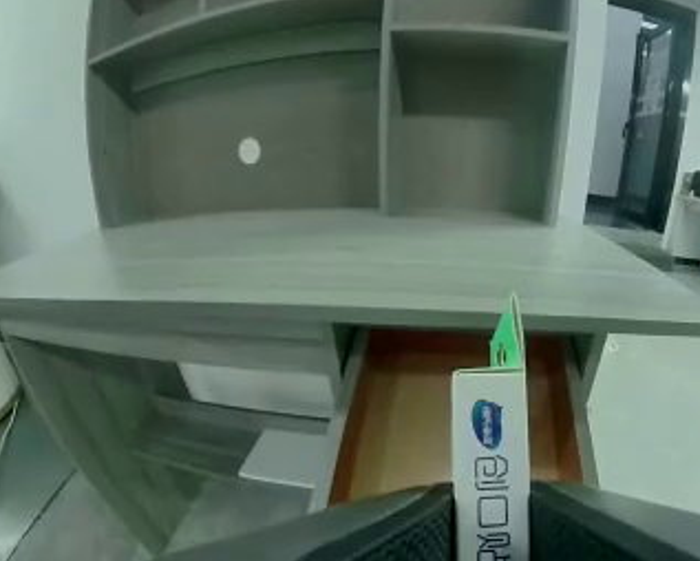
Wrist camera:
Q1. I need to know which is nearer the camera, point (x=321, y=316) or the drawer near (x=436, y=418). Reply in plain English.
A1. Point (x=321, y=316), it seems.

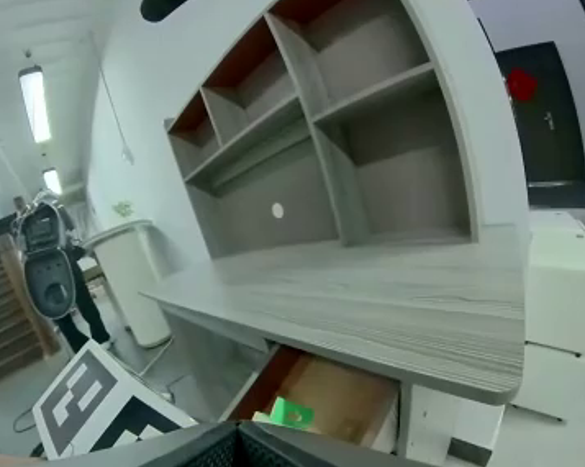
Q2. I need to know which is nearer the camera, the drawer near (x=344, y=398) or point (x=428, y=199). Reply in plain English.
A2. The drawer near (x=344, y=398), it seems.

